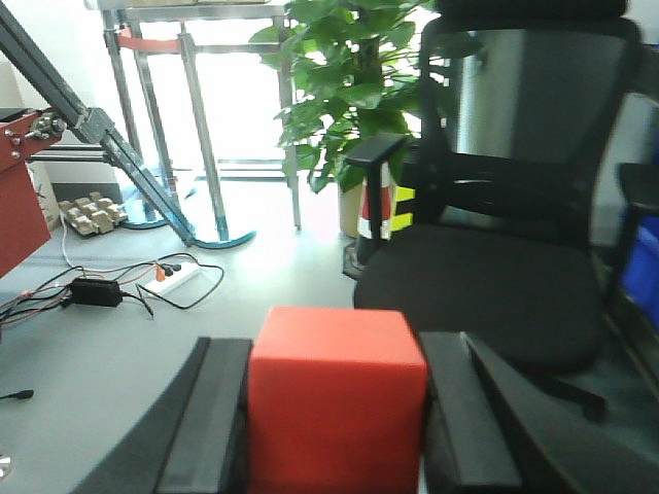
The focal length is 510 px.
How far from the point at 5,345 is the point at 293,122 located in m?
1.23

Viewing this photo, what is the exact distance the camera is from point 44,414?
1401mm

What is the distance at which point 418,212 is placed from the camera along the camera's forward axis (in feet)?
4.53

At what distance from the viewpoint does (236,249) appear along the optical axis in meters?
2.17

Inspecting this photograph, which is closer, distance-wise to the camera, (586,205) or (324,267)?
(586,205)

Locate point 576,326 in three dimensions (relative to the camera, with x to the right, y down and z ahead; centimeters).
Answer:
(45.4, 18.3, 94.8)

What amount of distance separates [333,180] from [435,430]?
1.95 meters

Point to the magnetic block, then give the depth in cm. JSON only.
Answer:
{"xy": [337, 396], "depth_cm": 8.8}

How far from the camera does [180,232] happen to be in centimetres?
210.0

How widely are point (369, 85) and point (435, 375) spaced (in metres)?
1.65

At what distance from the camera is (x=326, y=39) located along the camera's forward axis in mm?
1697

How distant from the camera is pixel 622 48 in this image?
1112 millimetres

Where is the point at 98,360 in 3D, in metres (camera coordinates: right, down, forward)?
(-0.716, 0.412, 1.588)

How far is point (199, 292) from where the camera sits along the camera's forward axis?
1892mm

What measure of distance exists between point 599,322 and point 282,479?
1.03 meters

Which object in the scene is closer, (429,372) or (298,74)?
(429,372)

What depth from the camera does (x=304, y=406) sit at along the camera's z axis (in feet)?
0.29

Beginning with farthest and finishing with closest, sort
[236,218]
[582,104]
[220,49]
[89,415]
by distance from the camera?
[236,218] > [220,49] > [89,415] > [582,104]
